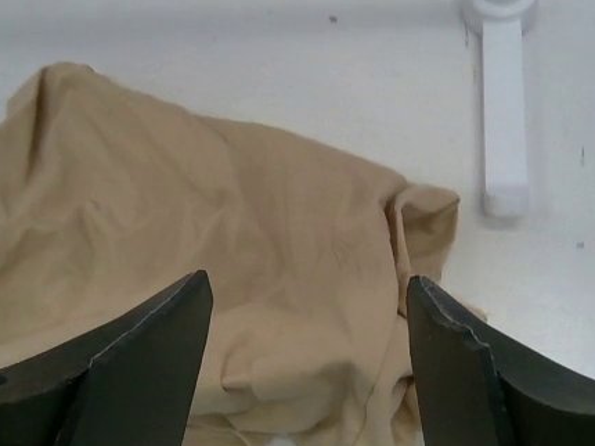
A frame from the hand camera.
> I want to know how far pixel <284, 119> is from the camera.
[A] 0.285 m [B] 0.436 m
[B]
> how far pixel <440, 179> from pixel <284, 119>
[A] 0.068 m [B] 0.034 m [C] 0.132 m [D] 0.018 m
[C]
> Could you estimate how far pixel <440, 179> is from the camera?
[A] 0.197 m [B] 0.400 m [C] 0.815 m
[B]
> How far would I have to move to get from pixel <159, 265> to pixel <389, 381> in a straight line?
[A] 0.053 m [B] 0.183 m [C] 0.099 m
[B]
